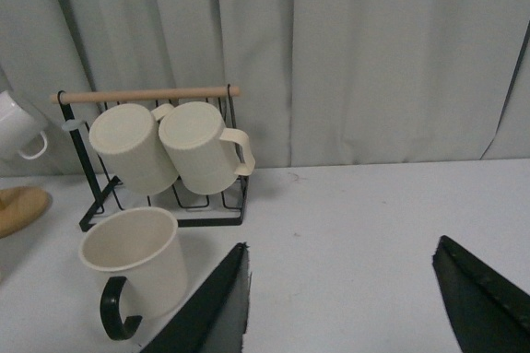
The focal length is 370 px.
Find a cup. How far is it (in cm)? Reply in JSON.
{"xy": [132, 252], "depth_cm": 41.7}
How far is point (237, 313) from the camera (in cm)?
8.6
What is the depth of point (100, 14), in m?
0.482
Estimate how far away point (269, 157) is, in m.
0.619
